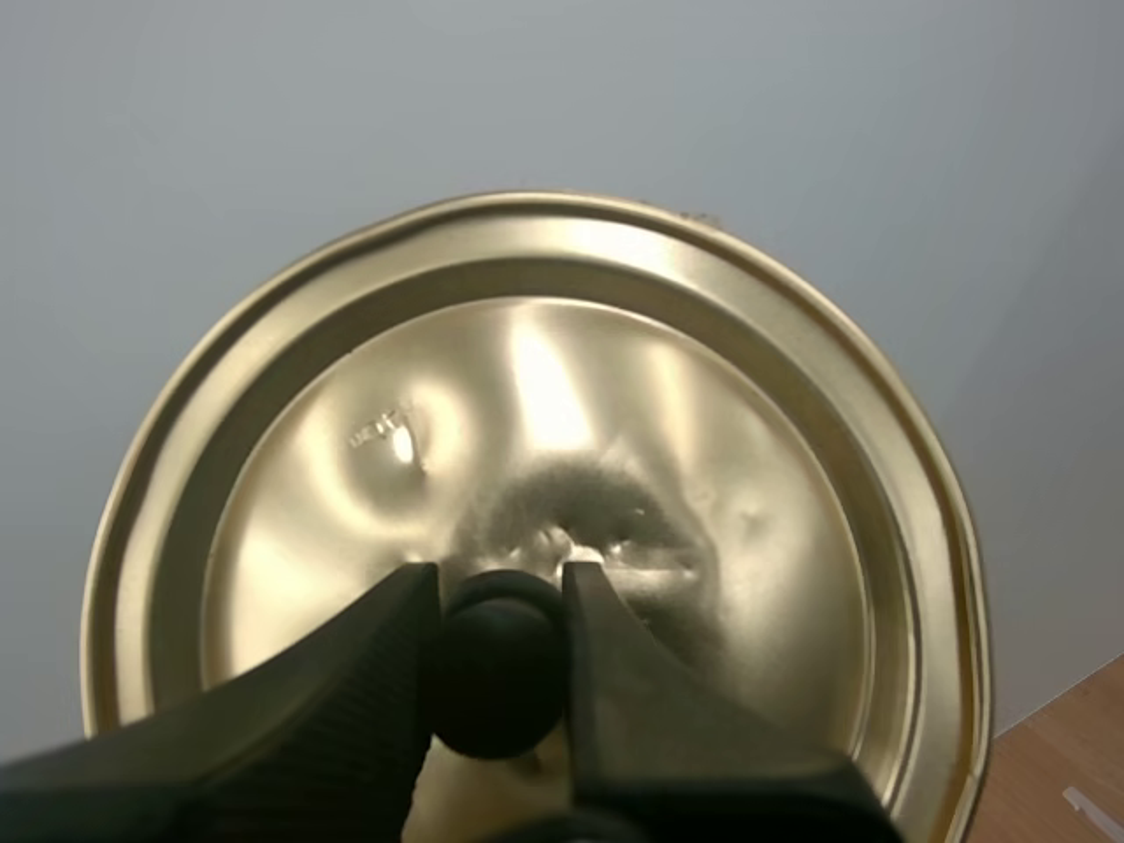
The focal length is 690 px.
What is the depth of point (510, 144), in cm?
30.5
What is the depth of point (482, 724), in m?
0.110
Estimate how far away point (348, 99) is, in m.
0.283
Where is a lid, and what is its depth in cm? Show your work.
Position in the image: (533, 381)
Endpoints: (137, 436), (975, 547)
Apparent size = √((975 − 137)² + (547 − 436)²) = 845 px
Physical size ≈ 16.2 cm
Depth = focal length × physical size / apparent size = 690 × 16.2 / 845 = 13.2 cm
